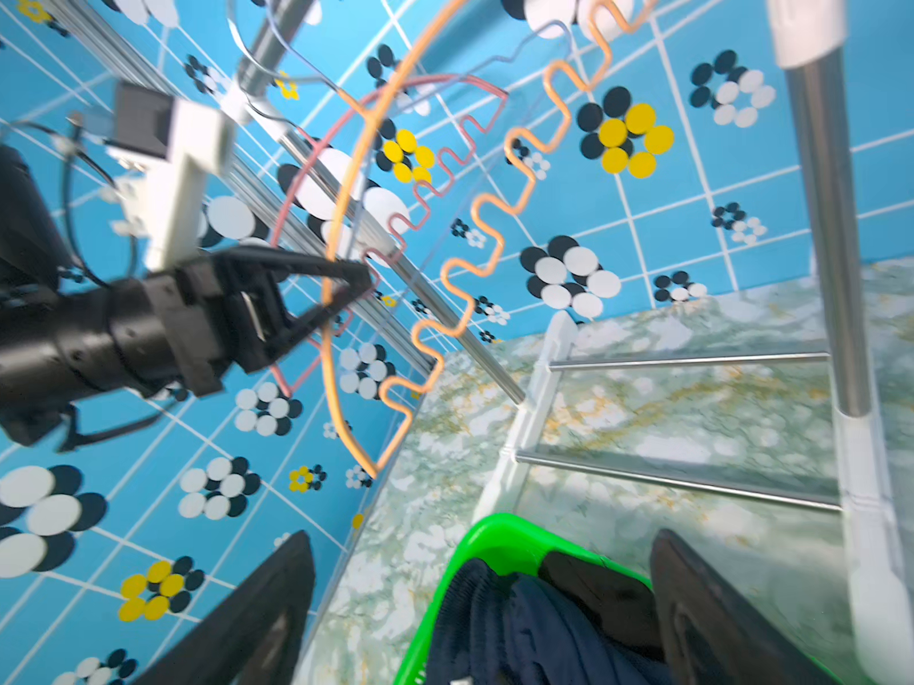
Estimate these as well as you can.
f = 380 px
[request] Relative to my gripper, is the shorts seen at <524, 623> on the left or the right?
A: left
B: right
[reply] B
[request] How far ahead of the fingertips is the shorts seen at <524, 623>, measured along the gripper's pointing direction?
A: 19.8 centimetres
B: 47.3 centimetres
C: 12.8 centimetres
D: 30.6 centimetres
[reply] C
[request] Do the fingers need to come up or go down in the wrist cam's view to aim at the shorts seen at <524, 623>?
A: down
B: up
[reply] A
